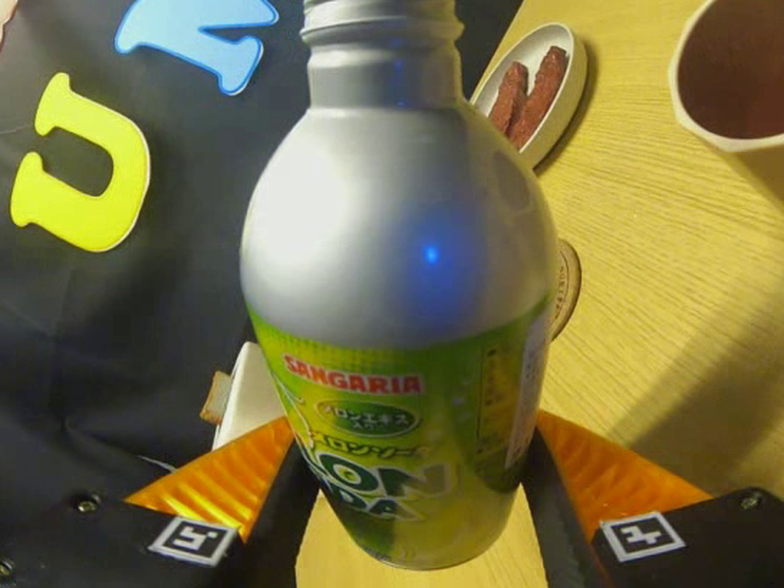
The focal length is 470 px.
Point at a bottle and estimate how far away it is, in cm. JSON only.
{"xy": [397, 238], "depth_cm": 7.4}
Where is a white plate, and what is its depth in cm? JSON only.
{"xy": [550, 35], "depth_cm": 46.1}
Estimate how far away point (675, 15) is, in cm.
32.1
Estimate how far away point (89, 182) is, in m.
0.664
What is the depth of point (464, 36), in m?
0.721
